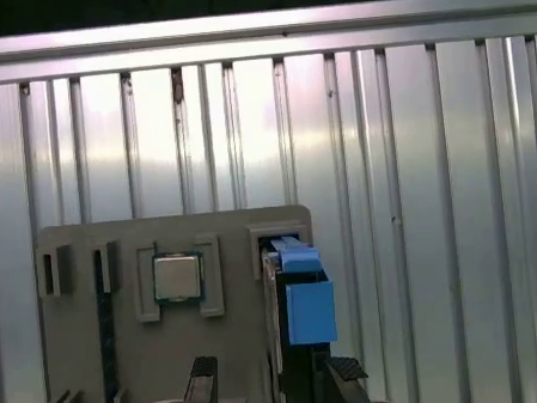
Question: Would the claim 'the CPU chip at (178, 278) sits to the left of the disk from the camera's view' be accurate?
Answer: yes

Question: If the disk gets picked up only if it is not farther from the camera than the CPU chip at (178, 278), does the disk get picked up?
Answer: yes

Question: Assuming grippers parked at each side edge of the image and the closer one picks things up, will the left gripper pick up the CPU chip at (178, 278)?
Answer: yes

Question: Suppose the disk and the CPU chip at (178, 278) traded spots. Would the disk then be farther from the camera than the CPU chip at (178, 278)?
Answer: yes

